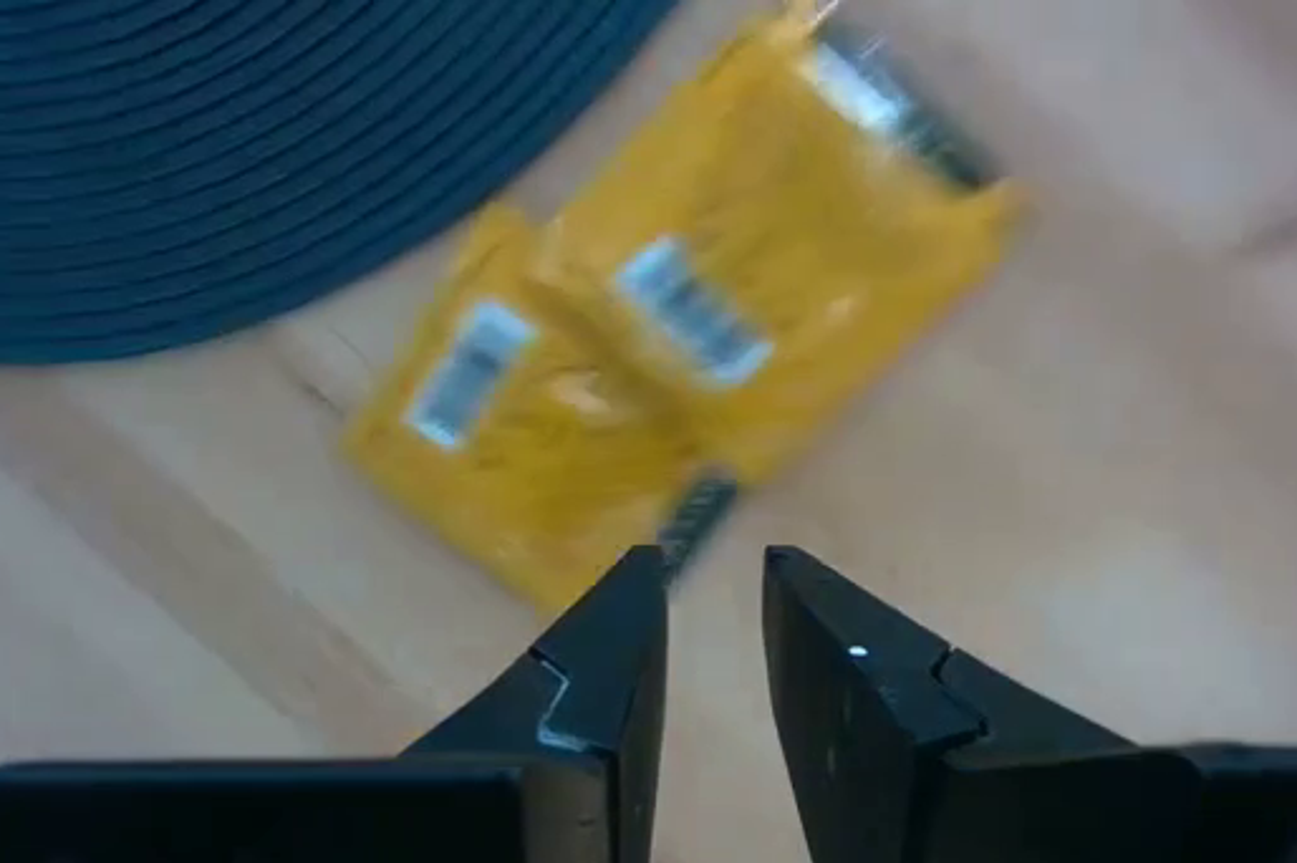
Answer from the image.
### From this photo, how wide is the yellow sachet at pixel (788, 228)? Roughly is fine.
approx. 3 in

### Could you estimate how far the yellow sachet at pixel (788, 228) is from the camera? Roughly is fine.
approx. 6 in

